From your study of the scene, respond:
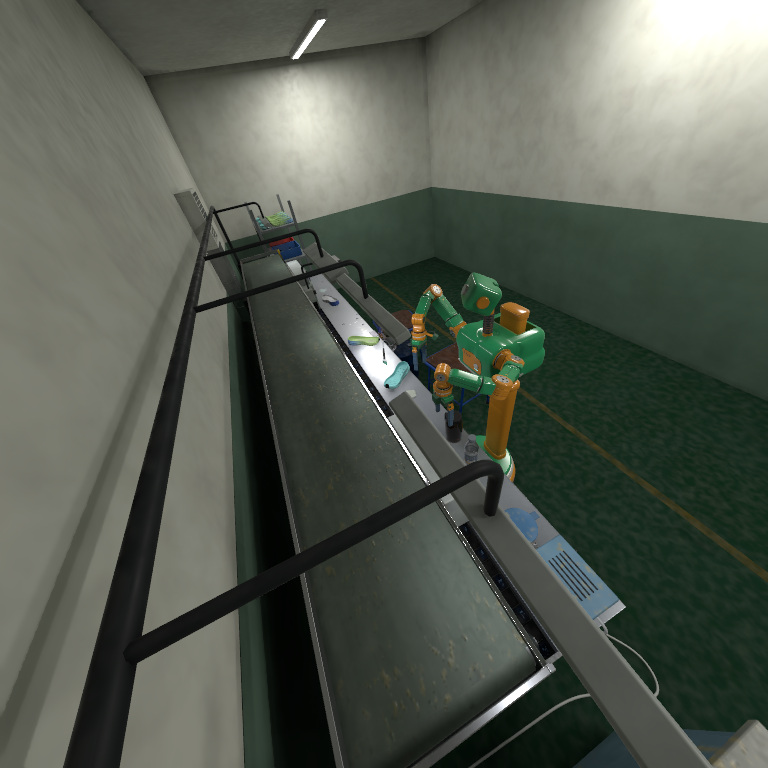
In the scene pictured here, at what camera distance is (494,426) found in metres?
1.743

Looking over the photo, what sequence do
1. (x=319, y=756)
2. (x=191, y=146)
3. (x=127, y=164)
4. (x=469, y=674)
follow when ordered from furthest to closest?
(x=191, y=146)
(x=127, y=164)
(x=319, y=756)
(x=469, y=674)

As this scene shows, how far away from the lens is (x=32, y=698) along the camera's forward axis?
0.292 metres

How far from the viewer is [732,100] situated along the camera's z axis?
5.749ft

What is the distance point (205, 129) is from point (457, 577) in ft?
15.850

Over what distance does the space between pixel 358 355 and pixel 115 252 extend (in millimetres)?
1350

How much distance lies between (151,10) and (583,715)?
173.55 inches

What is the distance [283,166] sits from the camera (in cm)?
379.4

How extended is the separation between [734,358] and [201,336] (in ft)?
11.730

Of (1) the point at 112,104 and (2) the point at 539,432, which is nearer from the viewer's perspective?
(1) the point at 112,104

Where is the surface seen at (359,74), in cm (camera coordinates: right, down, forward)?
(-30.4, -384.6, 360.3)

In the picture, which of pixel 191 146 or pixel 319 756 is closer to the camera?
pixel 319 756

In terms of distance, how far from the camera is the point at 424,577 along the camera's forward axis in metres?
0.720

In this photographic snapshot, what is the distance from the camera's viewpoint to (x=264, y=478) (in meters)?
1.338

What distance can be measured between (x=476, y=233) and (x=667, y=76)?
7.543 ft

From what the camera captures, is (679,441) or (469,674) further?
(679,441)

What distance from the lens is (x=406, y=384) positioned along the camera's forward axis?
68.16 inches

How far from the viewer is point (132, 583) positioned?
0.273 metres

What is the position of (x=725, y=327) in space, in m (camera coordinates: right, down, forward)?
(2.552, -0.422, 2.166)

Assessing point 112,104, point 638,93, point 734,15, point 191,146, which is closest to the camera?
point 112,104

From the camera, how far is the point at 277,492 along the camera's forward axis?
145.3 centimetres

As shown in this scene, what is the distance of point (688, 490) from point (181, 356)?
8.638 ft

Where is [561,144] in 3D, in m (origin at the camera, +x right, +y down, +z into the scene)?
(1.657, -2.236, 2.706)
